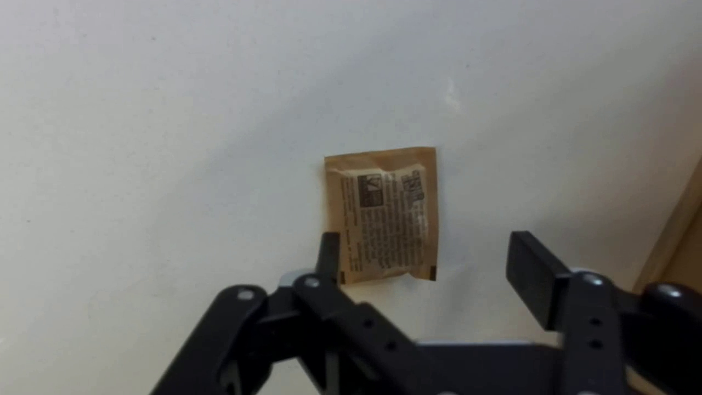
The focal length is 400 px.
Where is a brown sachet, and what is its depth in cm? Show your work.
Location: (381, 181)
Edges: (379, 151), (386, 277)
Size in pixels = sqrt((386 - 379)^2 + (277 - 151)^2) = 126 px
Real size: about 6.2 cm
Depth = focal length * real size / size in pixels = 400 * 6.2 / 126 = 19.7 cm
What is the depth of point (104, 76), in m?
0.163
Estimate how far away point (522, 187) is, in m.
0.192
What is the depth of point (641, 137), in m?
0.189
